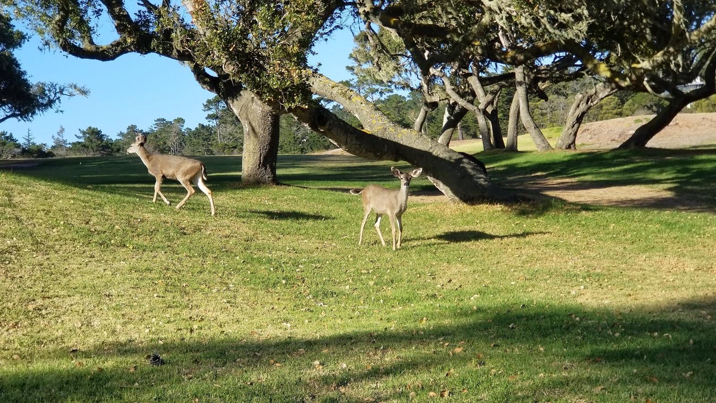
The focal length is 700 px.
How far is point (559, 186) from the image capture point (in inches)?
1138

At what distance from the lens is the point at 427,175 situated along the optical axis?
21984 millimetres

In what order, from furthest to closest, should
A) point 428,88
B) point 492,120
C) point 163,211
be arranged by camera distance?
point 492,120 > point 428,88 > point 163,211

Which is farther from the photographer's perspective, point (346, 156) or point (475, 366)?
point (346, 156)

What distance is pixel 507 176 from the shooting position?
3381 centimetres

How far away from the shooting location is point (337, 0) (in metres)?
22.5

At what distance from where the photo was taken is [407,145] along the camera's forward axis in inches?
849

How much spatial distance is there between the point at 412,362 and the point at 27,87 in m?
49.2

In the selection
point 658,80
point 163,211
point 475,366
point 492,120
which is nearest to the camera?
point 475,366

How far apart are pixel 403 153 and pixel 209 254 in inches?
364

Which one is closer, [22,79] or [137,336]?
[137,336]

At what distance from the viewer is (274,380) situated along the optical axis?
7.15 meters

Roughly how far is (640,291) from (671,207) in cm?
1140

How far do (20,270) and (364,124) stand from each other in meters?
12.7

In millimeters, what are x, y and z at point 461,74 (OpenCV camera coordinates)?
(6150, -7558, 41594)

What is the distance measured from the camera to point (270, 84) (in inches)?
710

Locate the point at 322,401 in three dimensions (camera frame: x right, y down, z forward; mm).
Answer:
(-333, 1872, 6562)

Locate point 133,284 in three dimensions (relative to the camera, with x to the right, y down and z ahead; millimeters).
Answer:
(-3638, 1336, 11336)

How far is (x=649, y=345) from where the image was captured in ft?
27.7

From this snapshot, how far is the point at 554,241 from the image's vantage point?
1703 cm

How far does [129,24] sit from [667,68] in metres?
18.9

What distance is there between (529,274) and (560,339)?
5.00 metres
